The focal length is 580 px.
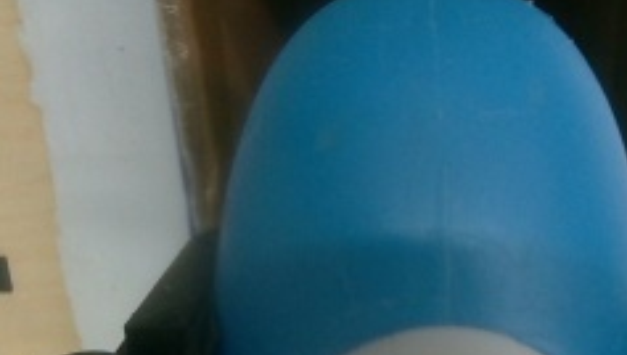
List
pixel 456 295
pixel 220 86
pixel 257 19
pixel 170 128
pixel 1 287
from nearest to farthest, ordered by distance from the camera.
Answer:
pixel 456 295, pixel 220 86, pixel 257 19, pixel 170 128, pixel 1 287

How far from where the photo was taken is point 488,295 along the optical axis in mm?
66

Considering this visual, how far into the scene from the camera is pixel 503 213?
0.070 metres

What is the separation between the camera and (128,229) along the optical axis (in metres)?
0.304

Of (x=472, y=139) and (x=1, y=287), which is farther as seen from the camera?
(x=1, y=287)

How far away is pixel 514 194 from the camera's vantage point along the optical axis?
7.1cm

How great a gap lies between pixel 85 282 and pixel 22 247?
0.143ft

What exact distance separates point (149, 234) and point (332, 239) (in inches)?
9.78

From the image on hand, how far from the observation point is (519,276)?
0.068 metres

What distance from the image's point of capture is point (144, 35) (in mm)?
283

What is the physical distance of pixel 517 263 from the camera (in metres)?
0.068

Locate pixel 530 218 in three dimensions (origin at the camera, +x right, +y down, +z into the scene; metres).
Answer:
(0.027, 0.005, 0.070)

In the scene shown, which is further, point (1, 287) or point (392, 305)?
point (1, 287)

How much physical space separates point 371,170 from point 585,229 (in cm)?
2.9

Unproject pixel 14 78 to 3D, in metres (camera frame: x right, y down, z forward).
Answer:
(-0.150, -0.049, 0.302)

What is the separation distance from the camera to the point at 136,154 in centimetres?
29.5

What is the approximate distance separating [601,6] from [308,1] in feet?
0.449

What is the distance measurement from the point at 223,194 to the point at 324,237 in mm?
50

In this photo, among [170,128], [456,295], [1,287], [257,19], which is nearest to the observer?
[456,295]

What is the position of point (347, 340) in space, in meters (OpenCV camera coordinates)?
(0.004, 0.020, 0.068)

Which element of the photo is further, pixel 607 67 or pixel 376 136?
pixel 607 67

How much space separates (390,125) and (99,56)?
0.807ft

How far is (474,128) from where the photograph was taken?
7.4 cm
